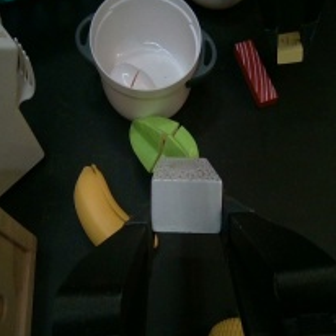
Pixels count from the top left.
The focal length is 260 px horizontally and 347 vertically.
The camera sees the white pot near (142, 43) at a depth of 33.3 centimeters.
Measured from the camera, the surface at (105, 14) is 28.9 centimeters away.
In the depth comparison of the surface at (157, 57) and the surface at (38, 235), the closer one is the surface at (38, 235).
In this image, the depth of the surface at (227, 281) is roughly 24.7 centimeters.
